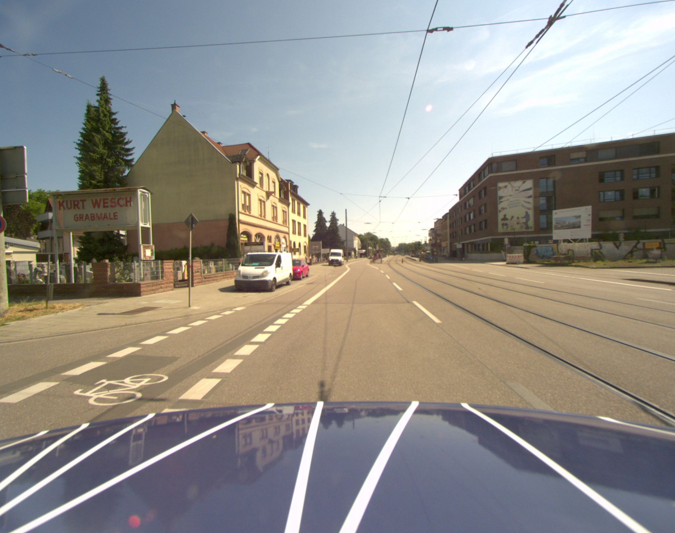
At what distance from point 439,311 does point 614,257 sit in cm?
2941

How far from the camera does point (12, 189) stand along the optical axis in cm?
676

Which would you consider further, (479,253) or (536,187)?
(479,253)

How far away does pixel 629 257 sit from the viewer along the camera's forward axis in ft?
86.4

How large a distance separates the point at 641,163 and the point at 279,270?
57214mm

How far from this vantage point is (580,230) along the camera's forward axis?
2847cm

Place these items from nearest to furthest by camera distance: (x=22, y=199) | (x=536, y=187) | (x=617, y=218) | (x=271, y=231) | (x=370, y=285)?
(x=22, y=199) → (x=370, y=285) → (x=271, y=231) → (x=536, y=187) → (x=617, y=218)

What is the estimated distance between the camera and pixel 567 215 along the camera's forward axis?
2925cm

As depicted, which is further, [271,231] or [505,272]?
[271,231]

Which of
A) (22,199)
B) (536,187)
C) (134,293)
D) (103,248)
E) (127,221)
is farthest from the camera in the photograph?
(536,187)

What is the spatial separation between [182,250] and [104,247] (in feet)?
25.1

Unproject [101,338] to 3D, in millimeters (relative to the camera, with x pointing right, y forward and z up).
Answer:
(-5224, 5887, -1580)

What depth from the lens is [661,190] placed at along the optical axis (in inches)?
1692

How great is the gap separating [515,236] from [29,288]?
56461 millimetres

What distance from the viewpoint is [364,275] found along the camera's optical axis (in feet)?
73.7

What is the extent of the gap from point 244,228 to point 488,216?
43.4 m

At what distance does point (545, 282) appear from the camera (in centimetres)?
1493

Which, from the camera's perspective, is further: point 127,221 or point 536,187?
point 536,187

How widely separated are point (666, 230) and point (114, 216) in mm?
64473

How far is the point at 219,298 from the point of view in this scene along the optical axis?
11.5m

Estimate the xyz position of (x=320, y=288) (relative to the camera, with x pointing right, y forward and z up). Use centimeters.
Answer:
(-100, 1541, -122)

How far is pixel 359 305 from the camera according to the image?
9751 millimetres

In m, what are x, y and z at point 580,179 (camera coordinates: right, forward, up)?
(36.93, 45.45, 13.42)
